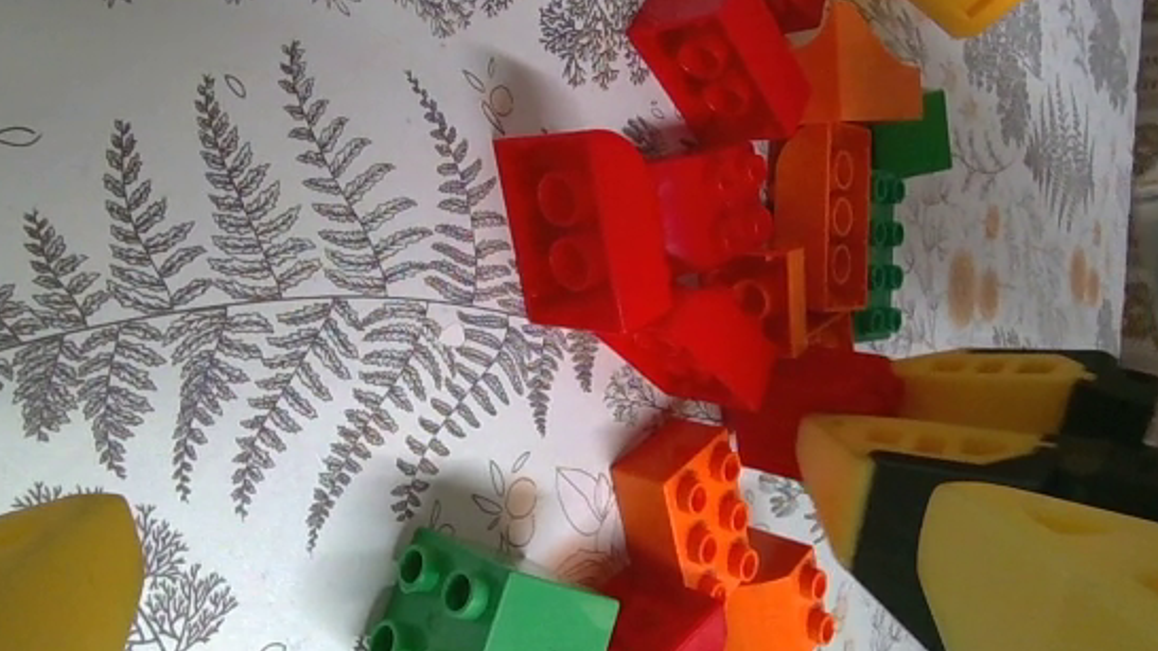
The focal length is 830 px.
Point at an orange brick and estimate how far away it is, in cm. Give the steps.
Position in the image: (683, 509)
Opposite edges: (667, 423), (697, 588)
Apparent size = √((697 − 667)² + (588 − 423)²) = 168 px
Physical size ≈ 4.5 cm
Depth = focal length × physical size ÷ apparent size = 830 × 4.5 ÷ 168 = 22.2 cm
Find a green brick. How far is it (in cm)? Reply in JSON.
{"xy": [495, 647], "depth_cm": 16.1}
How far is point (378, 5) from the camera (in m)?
0.180
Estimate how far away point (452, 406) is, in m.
0.194
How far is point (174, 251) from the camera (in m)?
0.150
